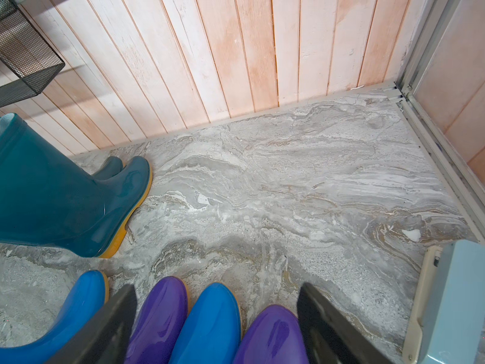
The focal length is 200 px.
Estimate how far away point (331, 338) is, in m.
0.070
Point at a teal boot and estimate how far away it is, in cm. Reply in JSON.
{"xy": [16, 195], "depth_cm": 29.5}
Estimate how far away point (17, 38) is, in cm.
46.4
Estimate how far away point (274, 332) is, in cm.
26.7
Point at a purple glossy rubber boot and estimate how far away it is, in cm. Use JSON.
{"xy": [162, 317], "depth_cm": 30.9}
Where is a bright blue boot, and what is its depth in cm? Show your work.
Pixel: (209, 340)
Edges: (186, 320), (239, 342)
Size in the image = √((239 - 186)² + (342 - 320)²) = 57 px
True size ≈ 8.2 cm
Depth = focal length · true size / size in the image = 200 · 8.2 / 57 = 28.8 cm
